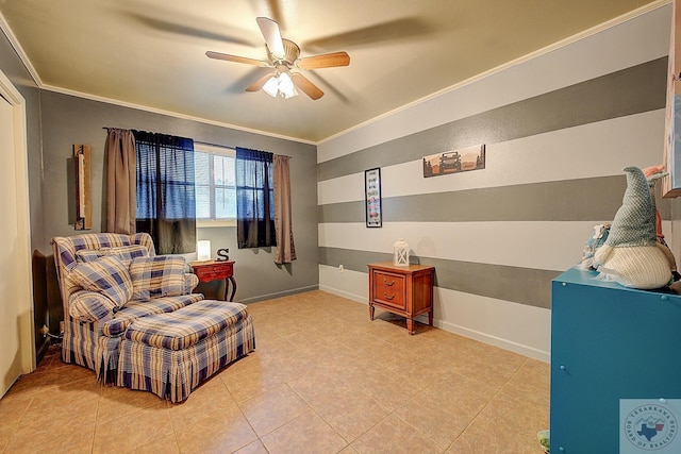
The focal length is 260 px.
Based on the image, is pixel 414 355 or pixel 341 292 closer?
pixel 414 355

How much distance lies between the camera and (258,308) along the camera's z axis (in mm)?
3639

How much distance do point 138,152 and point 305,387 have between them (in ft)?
10.2

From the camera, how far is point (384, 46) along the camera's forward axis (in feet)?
6.85

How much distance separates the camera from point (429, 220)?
2.96 metres

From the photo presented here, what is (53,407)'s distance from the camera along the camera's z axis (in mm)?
1660

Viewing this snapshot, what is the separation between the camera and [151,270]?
249 centimetres

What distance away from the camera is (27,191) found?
6.84 feet

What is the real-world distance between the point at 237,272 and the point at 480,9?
3.78 metres

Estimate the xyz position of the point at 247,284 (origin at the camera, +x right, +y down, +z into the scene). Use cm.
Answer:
(-136, 84, 384)

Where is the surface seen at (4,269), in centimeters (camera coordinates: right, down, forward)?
(-235, 30, 184)

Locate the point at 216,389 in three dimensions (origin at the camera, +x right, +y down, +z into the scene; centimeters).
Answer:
(-87, 115, 185)

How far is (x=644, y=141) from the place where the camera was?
1.75m

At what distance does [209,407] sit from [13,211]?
2092 millimetres

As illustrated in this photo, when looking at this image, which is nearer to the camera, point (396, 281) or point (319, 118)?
point (396, 281)

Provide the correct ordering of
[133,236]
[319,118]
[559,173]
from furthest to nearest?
[319,118], [133,236], [559,173]

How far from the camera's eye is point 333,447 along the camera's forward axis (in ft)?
4.45

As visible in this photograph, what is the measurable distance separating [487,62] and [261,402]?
10.6 ft

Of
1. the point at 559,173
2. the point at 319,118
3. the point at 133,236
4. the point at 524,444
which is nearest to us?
the point at 524,444

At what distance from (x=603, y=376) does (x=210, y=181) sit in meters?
4.01

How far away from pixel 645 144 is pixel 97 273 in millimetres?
4076

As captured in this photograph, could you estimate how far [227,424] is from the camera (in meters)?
1.52
